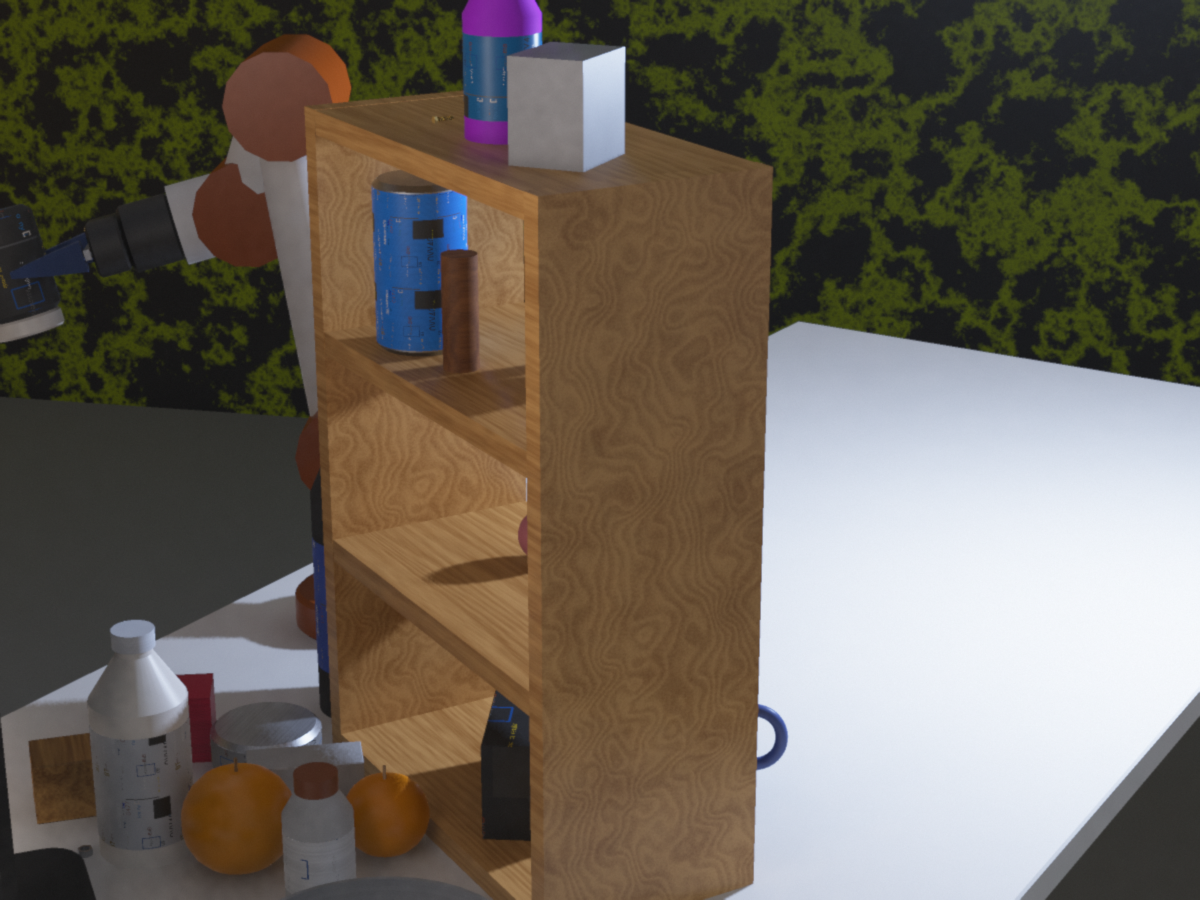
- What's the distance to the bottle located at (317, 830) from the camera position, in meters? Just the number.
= 1.45
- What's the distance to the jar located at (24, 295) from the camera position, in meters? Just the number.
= 1.82
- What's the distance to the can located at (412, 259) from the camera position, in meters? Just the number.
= 1.50
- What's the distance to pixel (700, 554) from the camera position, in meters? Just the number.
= 1.41
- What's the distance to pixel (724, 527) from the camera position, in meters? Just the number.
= 1.41
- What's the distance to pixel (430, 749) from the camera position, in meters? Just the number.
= 1.67
